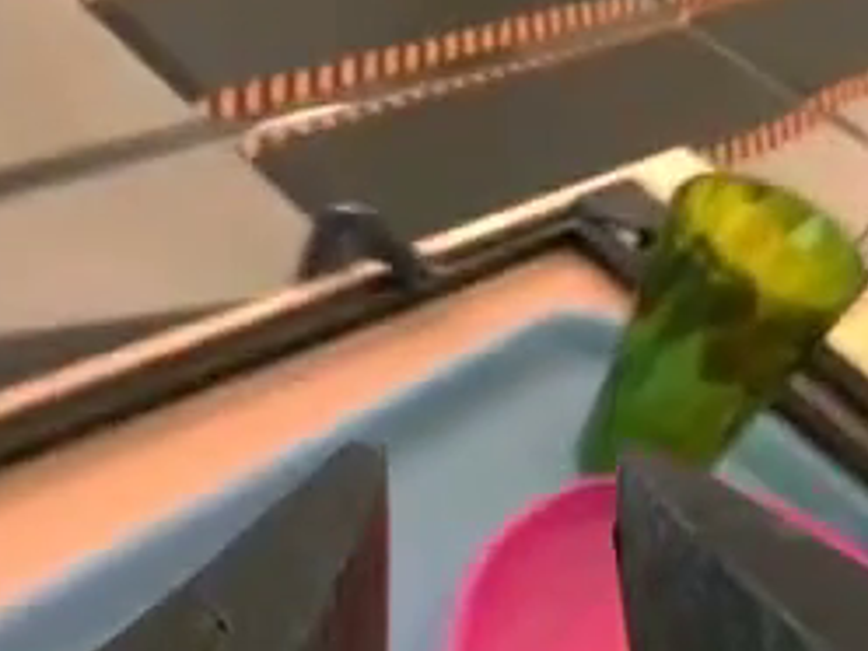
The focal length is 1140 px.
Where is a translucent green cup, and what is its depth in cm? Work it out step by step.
Location: (754, 281)
Opposite edges: (635, 312), (792, 372)
Size in the image = sqrt((792 - 635)^2 + (372 - 312)^2) = 168 px
Real size: about 7.5 cm
Distance from the camera = focal length * real size / size in the image = 1140 * 7.5 / 168 = 50.9 cm
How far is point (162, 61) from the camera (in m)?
2.514
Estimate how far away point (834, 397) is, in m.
0.678
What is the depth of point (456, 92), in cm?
271.4
